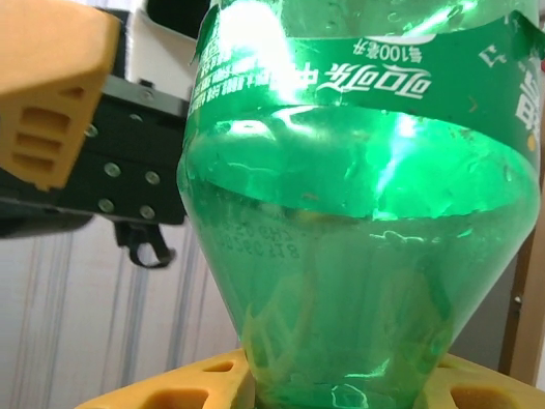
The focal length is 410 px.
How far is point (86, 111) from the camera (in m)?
0.106
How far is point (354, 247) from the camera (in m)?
0.051
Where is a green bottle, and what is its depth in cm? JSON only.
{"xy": [360, 164], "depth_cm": 5.0}
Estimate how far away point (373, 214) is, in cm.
5.0
